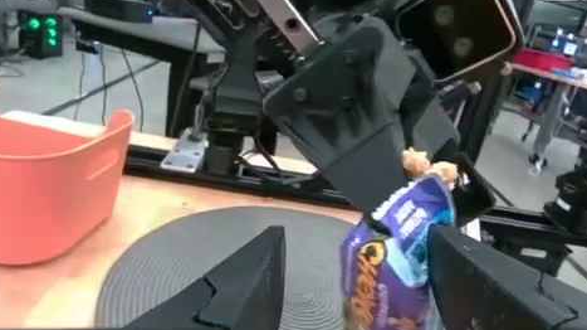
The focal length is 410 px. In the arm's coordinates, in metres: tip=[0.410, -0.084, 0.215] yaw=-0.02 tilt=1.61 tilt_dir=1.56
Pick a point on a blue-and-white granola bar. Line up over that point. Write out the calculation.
Blue-and-white granola bar: pixel (392, 273)
Where the gripper would land: below the picture
Offset right in the picture ~ 0.014 m
Offset up in the picture ~ 0.001 m
Picture right, in the arm's axes = (cos(yaw), sin(yaw)) = (cos(-0.02), sin(-0.02)) = (1.000, -0.020)
Picture up, in the arm's axes = (-sin(yaw), cos(yaw)) = (0.020, 1.000)
Move = offset right * picture right + offset up * picture up = 0.014 * (1.000, -0.020) + 0.001 * (0.020, 1.000) = (0.014, 0.001) m
Goal = tip + move = (0.410, -0.084) + (0.014, 0.001) = (0.424, -0.083) m
Distance to move = sqrt(0.014**2 + 0.001**2) = 0.014 m
Lined up before the move (within 0.02 m)? 0.014 < 0.02, so yes
